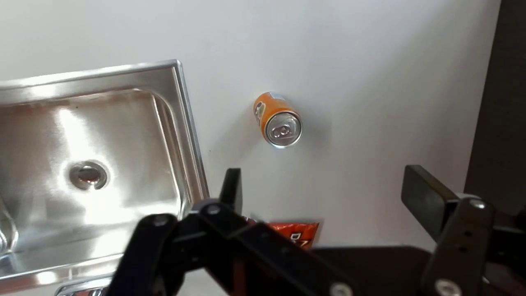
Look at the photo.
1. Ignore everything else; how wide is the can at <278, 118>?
about 5.3 centimetres
